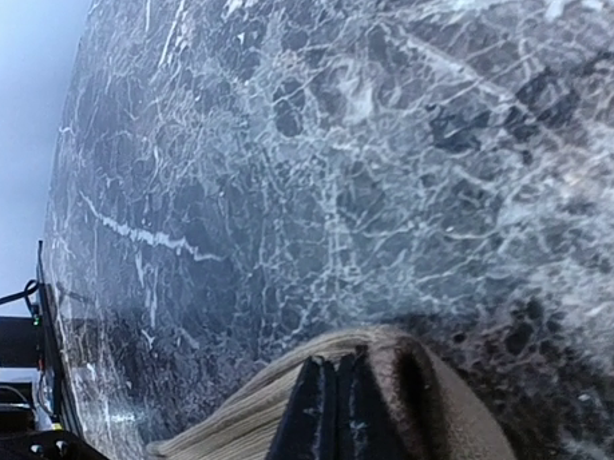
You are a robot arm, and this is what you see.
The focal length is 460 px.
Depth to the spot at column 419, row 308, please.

about 9.3 cm

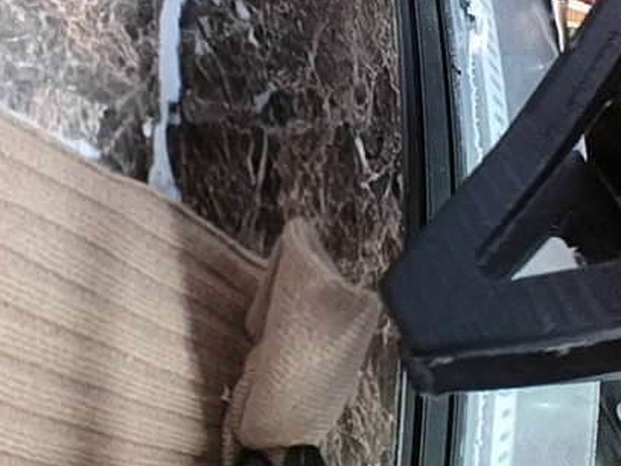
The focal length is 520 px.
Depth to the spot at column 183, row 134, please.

about 10.0 cm

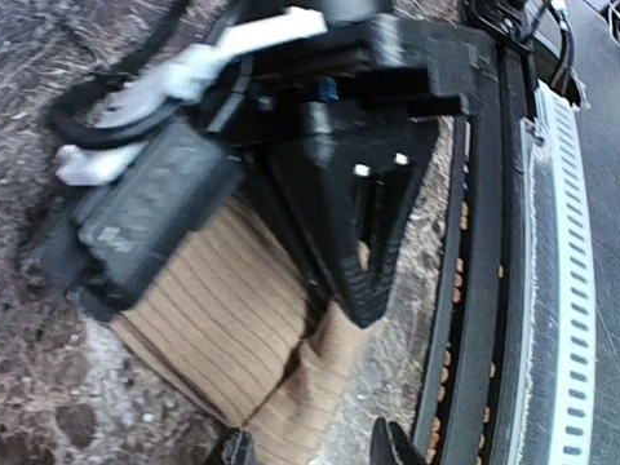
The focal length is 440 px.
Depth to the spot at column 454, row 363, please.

about 20.1 cm

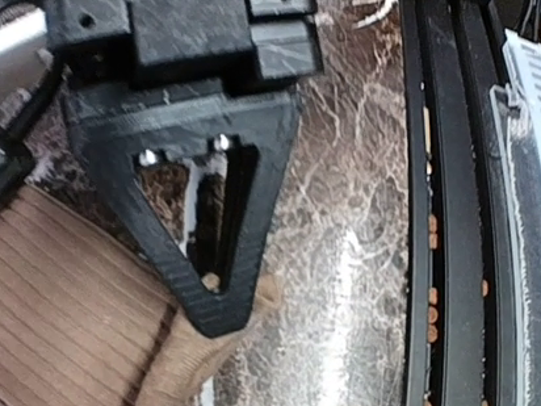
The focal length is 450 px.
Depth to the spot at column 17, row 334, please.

about 14.9 cm

